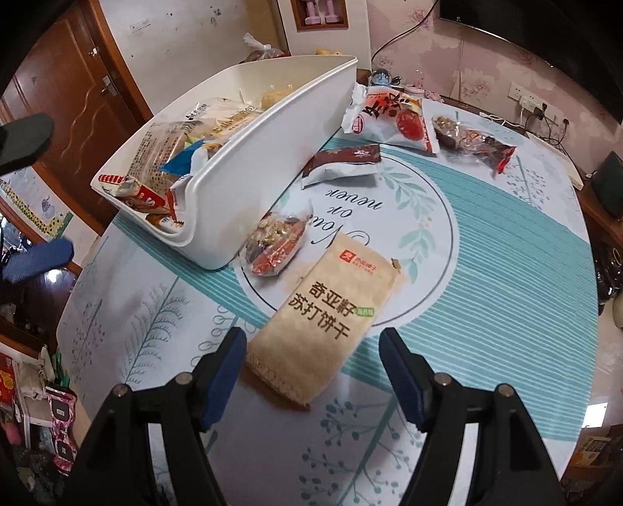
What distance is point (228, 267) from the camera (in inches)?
7.75

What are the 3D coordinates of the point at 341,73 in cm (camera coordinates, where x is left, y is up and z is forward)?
(-3.3, 21.7, 19.9)

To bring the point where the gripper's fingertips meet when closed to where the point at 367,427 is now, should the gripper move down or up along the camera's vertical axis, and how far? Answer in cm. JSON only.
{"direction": "down", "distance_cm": 6.6}

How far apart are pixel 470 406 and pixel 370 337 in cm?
9.6

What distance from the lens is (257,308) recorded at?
0.577ft

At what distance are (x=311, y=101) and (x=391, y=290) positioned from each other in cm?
18.2

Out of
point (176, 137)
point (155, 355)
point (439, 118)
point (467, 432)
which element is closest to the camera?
point (467, 432)

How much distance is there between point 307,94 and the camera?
0.174 meters

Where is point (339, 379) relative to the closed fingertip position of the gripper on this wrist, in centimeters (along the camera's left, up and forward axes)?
(-1.7, -3.6, 1.4)

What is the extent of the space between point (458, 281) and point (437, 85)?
4.220ft

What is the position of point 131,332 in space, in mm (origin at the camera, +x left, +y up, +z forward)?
(182, -65, 183)

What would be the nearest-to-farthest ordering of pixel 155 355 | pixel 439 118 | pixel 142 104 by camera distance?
pixel 155 355
pixel 439 118
pixel 142 104

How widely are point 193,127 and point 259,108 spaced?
0.128 m

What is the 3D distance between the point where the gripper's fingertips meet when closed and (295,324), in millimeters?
26

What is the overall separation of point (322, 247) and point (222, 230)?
0.079 m

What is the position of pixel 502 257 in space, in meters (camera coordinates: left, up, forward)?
(-0.167, 0.010, 0.160)

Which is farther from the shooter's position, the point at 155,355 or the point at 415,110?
the point at 415,110

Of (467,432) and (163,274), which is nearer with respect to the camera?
(467,432)

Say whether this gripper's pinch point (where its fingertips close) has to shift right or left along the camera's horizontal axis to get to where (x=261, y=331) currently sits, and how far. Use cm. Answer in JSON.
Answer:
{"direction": "left", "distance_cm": 3.6}

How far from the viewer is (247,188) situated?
171 mm

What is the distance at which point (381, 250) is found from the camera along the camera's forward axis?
182 millimetres

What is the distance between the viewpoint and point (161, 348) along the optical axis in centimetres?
17.2

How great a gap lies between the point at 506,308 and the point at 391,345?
12.7cm

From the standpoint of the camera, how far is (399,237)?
0.185 meters

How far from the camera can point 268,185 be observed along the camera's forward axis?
194mm

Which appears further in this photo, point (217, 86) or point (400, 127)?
point (217, 86)

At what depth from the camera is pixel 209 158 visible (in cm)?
14.5
